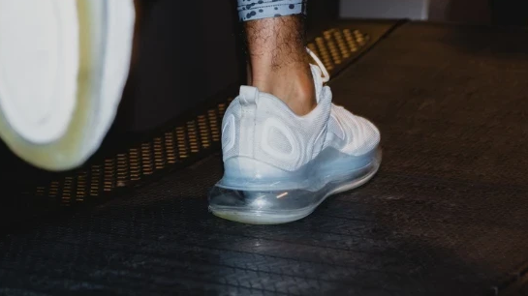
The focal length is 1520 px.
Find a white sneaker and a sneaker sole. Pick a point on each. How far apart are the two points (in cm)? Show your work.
White sneaker: pixel (290, 155), depth ≈ 164.7 cm
Sneaker sole: pixel (286, 196), depth ≈ 164.7 cm
Offset across the image ≈ 4.5 cm
Depth offset = 164.7 − 164.7 = 0.0 cm
Total distance = √(offset across the image² + depth offset²) = √(4.5² + 0.0²) = 4.5 cm
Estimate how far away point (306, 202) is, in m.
1.66
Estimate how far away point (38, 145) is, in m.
1.35
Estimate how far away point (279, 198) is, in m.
1.64
